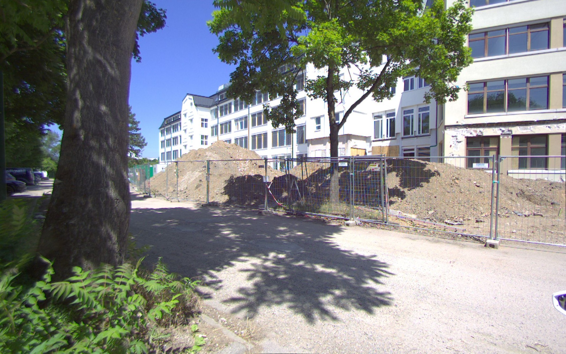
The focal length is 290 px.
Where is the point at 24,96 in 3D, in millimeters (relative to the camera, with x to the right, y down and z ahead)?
(-10457, -3179, 11649)

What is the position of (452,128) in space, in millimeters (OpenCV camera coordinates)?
(13585, -3952, 23579)

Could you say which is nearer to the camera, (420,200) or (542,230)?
(542,230)

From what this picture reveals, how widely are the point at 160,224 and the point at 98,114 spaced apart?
649cm

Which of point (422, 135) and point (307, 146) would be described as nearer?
point (422, 135)

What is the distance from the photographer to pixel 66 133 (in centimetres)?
220

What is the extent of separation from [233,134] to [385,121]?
35.3 metres

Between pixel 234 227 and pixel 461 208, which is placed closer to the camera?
pixel 234 227

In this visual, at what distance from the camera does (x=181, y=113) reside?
74093 mm

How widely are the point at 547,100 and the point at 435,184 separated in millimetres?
16589

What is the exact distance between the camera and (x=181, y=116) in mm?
73979

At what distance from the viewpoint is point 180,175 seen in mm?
20012

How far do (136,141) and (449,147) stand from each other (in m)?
57.6

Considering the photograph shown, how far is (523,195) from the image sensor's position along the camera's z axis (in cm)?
1354

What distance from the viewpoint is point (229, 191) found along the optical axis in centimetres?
1432

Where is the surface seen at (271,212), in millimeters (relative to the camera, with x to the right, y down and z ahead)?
(-506, 1182, 10706)

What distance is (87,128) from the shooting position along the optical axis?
7.42ft

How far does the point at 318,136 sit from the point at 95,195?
36072 millimetres

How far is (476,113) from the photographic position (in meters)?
22.8

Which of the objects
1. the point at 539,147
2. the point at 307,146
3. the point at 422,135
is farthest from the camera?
the point at 307,146

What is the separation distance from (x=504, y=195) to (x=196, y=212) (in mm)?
13517

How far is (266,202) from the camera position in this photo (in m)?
12.8

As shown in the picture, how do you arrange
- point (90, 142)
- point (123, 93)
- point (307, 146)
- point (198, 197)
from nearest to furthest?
point (90, 142) → point (123, 93) → point (198, 197) → point (307, 146)
